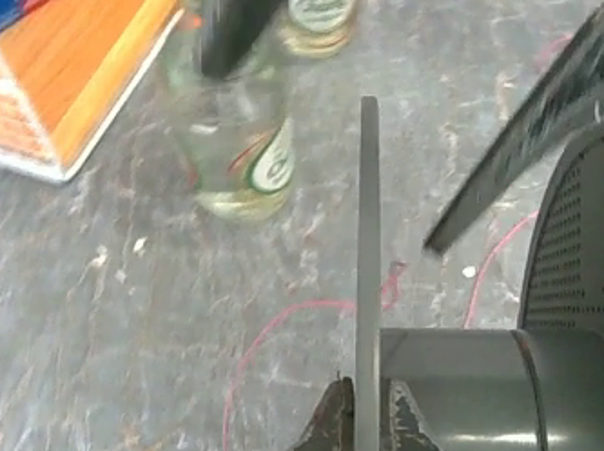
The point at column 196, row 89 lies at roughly 36.2 centimetres from the camera.
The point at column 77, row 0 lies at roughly 55.0 centimetres from the camera.
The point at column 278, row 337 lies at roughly 41.4 centimetres from the camera.
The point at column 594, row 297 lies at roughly 18.3 centimetres from the camera.
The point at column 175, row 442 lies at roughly 38.4 centimetres from the camera.
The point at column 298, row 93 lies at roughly 51.3 centimetres from the camera.
